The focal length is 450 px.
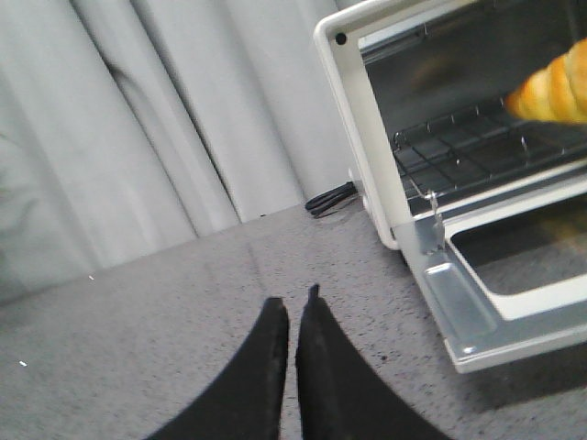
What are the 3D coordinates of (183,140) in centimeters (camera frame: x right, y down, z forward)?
(-15.9, -8.8, 65.2)

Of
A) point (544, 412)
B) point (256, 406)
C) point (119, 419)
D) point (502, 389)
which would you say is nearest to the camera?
point (256, 406)

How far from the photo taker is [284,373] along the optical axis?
8.4cm

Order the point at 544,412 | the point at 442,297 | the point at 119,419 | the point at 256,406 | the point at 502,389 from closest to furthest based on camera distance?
1. the point at 256,406
2. the point at 544,412
3. the point at 502,389
4. the point at 442,297
5. the point at 119,419

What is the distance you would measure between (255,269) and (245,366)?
16.56 inches

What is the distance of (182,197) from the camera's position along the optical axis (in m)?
0.690

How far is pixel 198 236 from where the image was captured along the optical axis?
27.79 inches

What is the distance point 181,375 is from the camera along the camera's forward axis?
0.347 m

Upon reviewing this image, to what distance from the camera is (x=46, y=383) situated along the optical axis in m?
0.415

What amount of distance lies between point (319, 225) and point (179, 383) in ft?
0.891

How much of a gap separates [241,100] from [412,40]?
31.8cm

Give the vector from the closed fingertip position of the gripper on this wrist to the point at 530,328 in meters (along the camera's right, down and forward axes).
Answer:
(0.107, 0.024, 0.090)

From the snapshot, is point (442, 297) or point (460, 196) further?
point (460, 196)

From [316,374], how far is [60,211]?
70.8 cm

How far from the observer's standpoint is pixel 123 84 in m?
0.649

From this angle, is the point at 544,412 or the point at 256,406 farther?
the point at 544,412

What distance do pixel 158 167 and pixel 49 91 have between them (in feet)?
0.578

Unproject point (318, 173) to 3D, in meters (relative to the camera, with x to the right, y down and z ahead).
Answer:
(0.038, -0.043, 0.693)

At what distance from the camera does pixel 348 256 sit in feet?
1.447

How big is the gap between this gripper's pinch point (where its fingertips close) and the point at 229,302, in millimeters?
333

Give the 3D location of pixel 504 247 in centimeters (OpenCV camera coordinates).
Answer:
(16.1, 3.5, 34.8)

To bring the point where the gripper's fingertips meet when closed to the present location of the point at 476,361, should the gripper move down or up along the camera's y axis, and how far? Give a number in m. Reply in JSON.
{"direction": "down", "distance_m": 0.038}

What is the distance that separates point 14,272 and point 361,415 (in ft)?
2.609

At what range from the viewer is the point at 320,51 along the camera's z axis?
1.030 ft

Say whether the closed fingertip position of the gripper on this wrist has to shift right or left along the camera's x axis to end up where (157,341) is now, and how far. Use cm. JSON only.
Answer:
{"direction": "left", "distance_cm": 12.5}

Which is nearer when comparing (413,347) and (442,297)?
(442,297)

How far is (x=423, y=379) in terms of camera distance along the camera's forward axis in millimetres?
253
